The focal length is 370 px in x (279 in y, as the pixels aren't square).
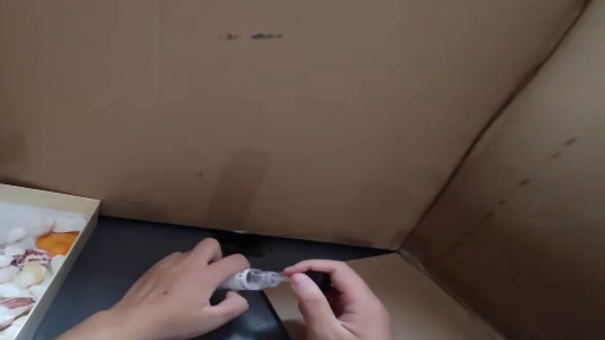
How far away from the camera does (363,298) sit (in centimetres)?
28.5

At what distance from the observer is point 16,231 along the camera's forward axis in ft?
1.132

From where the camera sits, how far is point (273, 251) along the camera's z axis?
1.607 ft

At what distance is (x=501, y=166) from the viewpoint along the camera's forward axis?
40.0 cm

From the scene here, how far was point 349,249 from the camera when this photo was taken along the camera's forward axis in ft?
1.646

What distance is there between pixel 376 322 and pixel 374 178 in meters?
0.200

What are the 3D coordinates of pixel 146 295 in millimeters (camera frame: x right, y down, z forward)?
(-124, 139, 273)

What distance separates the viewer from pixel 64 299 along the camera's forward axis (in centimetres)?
31.2

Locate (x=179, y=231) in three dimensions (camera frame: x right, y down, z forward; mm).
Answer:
(-158, 108, 460)

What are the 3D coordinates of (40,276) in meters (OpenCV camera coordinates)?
(-0.255, 0.143, 0.298)

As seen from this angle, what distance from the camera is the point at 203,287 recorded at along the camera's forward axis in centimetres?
29.4

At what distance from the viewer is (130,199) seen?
1.344 ft

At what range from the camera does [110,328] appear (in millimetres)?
239

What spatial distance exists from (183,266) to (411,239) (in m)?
0.280

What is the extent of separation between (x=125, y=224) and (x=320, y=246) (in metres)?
0.257
